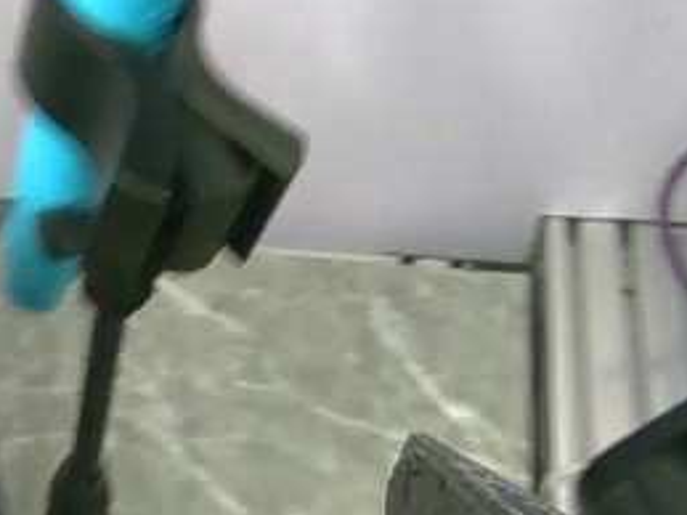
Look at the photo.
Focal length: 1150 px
### Point column 444, row 17 is how far from the camera?
approx. 64.9 centimeters

### For the log: distance between point column 370, row 152 and point column 194, row 155?
approx. 43.6 centimeters

### Depth of point column 258, row 396 from the viewer?
approx. 63.1 centimeters

### Point column 194, row 155 and point column 555, row 38: how much farther off is the second one?
approx. 37.4 centimeters

### Depth comparison between point column 449, row 471 and point column 277, row 171: which is farther?
point column 277, row 171

### For this image, determine the depth of point column 370, row 152.
approx. 71.5 centimeters

### distance from point column 258, row 396 to point column 449, row 471?
approx. 50.8 centimeters

